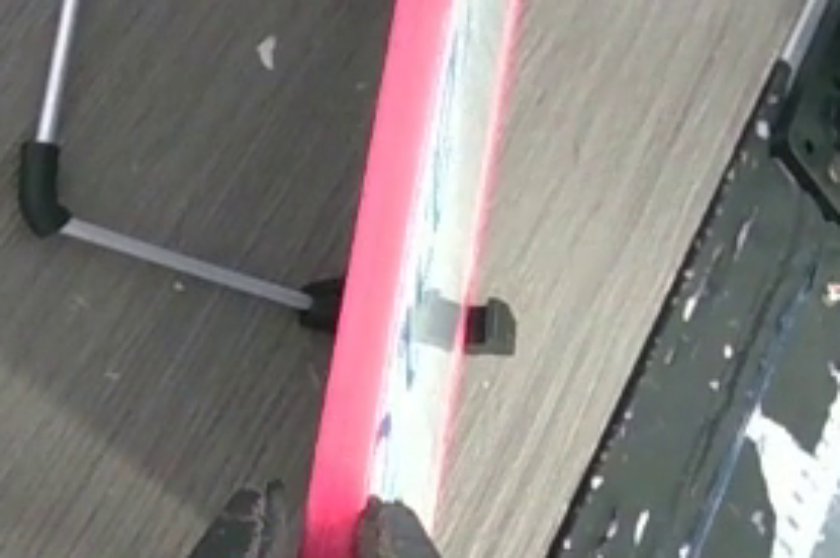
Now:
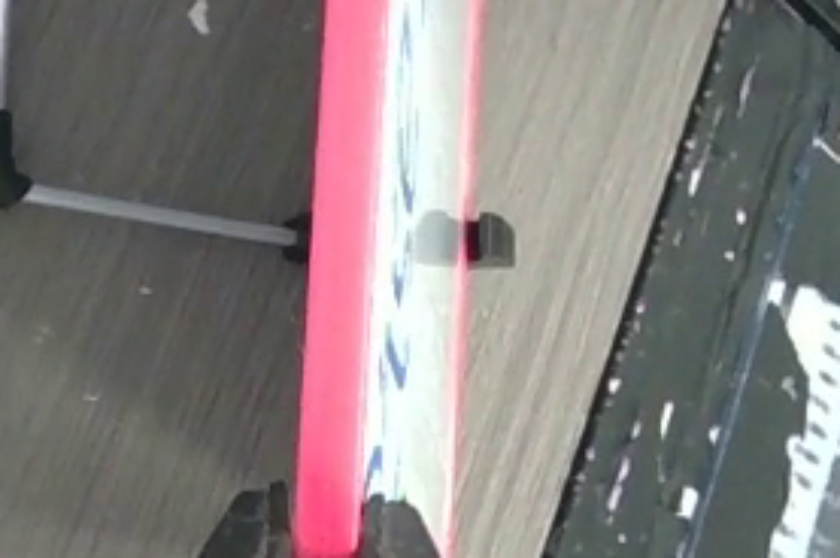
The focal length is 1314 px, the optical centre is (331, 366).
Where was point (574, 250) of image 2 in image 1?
[574, 345]
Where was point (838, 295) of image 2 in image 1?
[810, 446]
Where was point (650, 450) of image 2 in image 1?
[623, 553]
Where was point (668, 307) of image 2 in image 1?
[654, 420]
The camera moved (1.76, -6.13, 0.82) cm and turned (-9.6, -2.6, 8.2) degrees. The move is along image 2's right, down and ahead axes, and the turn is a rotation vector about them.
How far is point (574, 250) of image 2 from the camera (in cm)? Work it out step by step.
Same point in image 1: (574, 345)
Lens distortion: small
Corrected for the turn = (574, 345) rotated by (9.6, 2.6, -8.2) degrees = (620, 81)
Disparity in y = 81 - 250 = -169 px
Pixels from centre = 81 - 366 = -285 px
Depth = (focal length * move down - pixels from centre * move ahead) / disparity = (1314 * (-6.13) - (-285) * 0.82) / (-169) = (-8054.82 - (-233.7)) / (-169) = -7821.12 / (-169) = 46.3 cm
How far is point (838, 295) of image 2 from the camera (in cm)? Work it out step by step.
Same point in image 1: (810, 446)
Lens distortion: small
Corrected for the turn = (810, 446) rotated by (9.6, 2.6, -8.2) degrees = (874, 150)
Disparity in y = 150 - 295 = -145 px
Pixels from centre = 150 - 366 = -216 px
Depth = (focal length * move down - pixels from centre * move ahead) / disparity = (1314 * (-6.13) - (-216) * 0.82) / (-145) = (-8054.82 - (-177.12)) / (-145) = -7877.7 / (-145) = 54.3 cm
